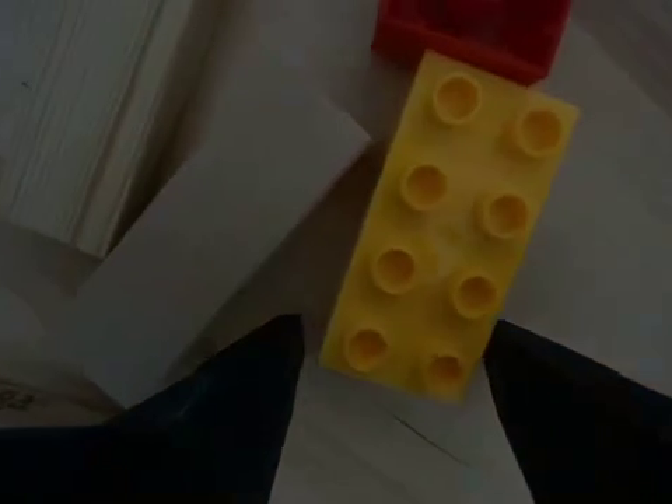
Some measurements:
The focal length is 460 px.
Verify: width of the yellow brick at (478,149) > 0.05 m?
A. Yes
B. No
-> B.
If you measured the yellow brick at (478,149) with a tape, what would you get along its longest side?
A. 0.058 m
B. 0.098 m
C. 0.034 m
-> A.
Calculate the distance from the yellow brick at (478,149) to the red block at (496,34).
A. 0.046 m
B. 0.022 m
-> B.
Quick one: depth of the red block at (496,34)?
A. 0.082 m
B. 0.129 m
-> A.
